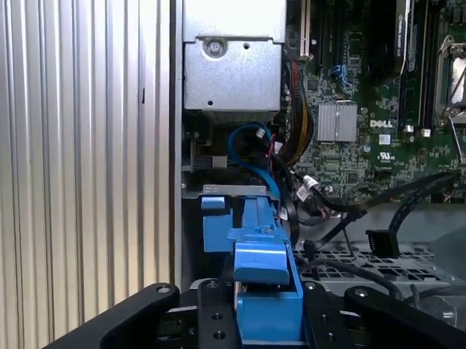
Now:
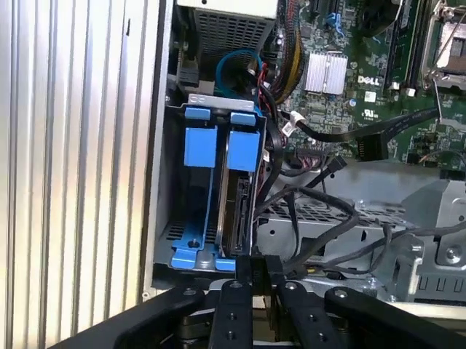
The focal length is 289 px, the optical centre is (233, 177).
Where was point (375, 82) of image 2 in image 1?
[388, 124]
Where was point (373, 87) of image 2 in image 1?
[387, 130]
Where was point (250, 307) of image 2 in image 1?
on the gripper
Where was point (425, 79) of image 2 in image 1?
[440, 116]
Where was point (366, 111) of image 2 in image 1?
[382, 154]
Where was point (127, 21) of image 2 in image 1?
[142, 91]
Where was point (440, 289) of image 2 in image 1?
out of view
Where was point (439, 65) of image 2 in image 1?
[454, 101]
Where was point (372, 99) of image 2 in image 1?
[387, 142]
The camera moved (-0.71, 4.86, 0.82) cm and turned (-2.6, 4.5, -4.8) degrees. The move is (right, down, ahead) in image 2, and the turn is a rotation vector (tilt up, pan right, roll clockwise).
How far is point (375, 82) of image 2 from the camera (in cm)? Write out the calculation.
Same point in image 1: (388, 124)
Lens distortion: small
Without the rotation = (388, 124) rotated by (2.6, -4.5, 4.8) degrees = (365, 125)
Shift in y = 125 − 82 = 43 px
Pixels from centre = 125 − 177 = -52 px
Depth = (focal length × move down − pixels from centre × move ahead) ÷ shift = (289 × 4.86 − (-52) × 0.82) ÷ 43 = (1404.54 − (-42.64)) ÷ 43 = 1447.18 ÷ 43 = 33.7 cm
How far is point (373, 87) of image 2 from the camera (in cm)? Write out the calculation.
Same point in image 1: (387, 130)
Lens distortion: small
Without the rotation = (387, 130) rotated by (2.6, -4.5, 4.8) degrees = (364, 130)
Shift in y = 130 − 87 = 43 px
Pixels from centre = 130 − 177 = -47 px
Depth = (focal length × move down − pixels from centre × move ahead) ÷ shift = (289 × 4.86 − (-47) × 0.82) ÷ 43 = (1404.54 − (-38.54)) ÷ 43 = 1443.08 ÷ 43 = 33.6 cm
